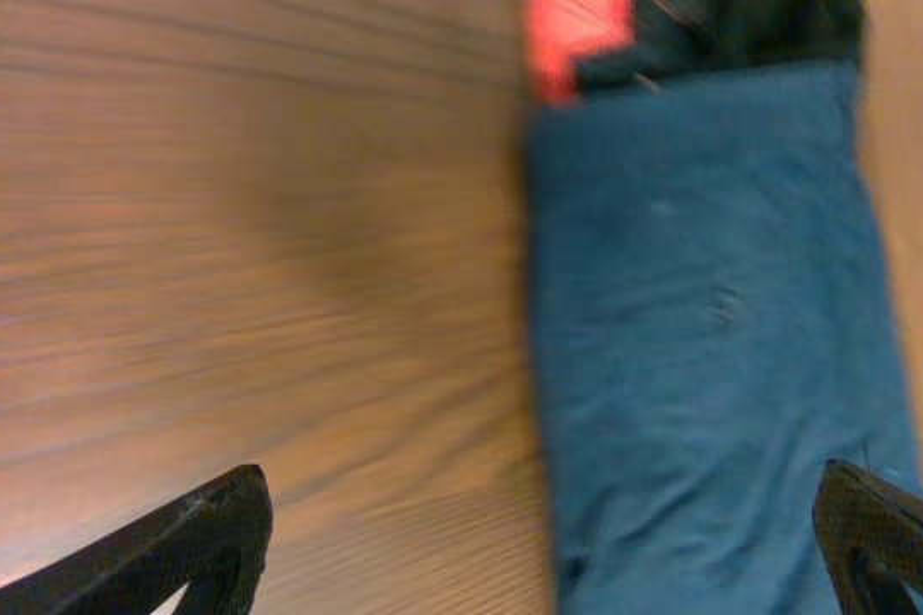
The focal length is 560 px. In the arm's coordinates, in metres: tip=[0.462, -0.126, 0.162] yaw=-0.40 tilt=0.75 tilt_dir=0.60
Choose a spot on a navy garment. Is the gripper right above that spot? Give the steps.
Navy garment: pixel (715, 339)
Going straight down, the gripper lands at: (362, 446)
Offset right in the image ≈ 0.167 m
Offset up in the image ≈ 0.053 m
Image right, in the arm's axes = (cos(yaw), sin(yaw)) = (cos(-0.40), sin(-0.40)) = (0.921, -0.389)
Image up, in the arm's axes = (-sin(yaw), cos(yaw)) = (0.389, 0.921)
Move = offset right × image right + offset up × image up = 0.167 × (0.921, -0.389) + 0.053 × (0.389, 0.921) = (0.174, -0.016) m
Target = tip + move = (0.462, -0.126) + (0.174, -0.016) = (0.636, -0.142) m
Length of the move = √(0.174² + (-0.016)²) = 0.175 m
Lined up (within 0.02 m)? 0.175 ≥ 0.02, so no
